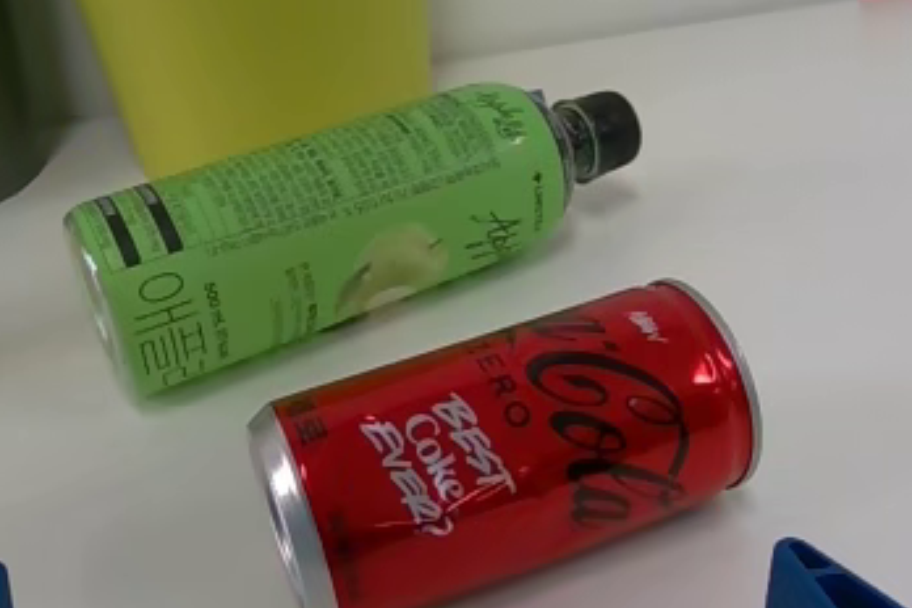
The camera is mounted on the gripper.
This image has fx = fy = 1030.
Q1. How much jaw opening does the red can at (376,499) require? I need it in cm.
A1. 5.0 cm.

